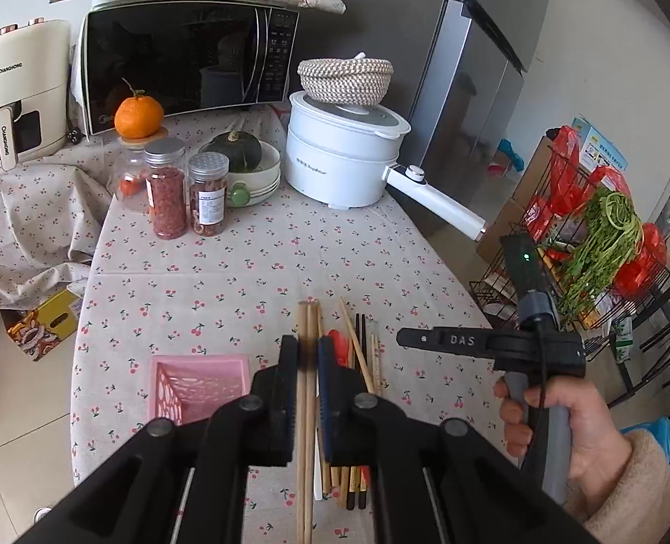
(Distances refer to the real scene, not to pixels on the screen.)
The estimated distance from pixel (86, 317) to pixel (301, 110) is 0.45 meters.
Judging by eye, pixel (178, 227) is 0.39 meters from the camera.
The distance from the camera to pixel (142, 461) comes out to 0.05 meters.
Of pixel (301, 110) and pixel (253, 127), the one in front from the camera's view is pixel (301, 110).
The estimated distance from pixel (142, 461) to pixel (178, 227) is 0.40 meters.
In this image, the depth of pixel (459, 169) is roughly 0.88 meters.
